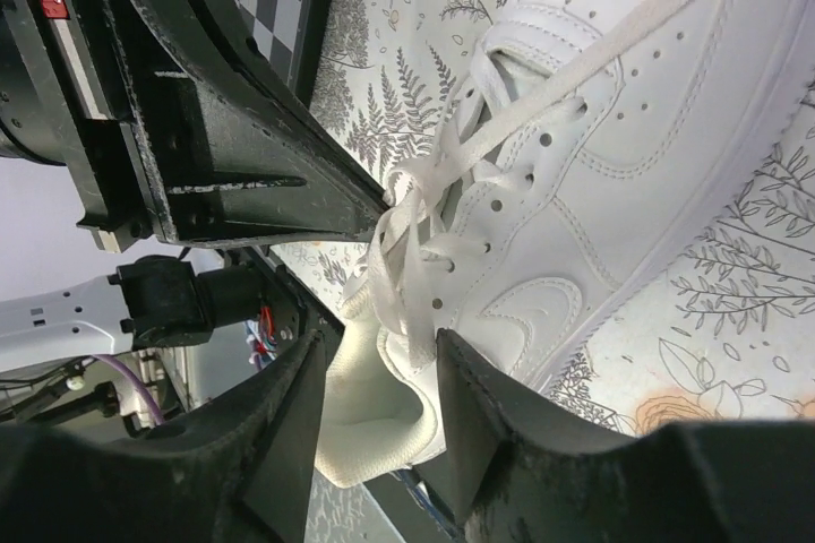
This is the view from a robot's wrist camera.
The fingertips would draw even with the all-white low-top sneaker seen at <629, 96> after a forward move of 5 cm.
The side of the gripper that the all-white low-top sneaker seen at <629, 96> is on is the right.
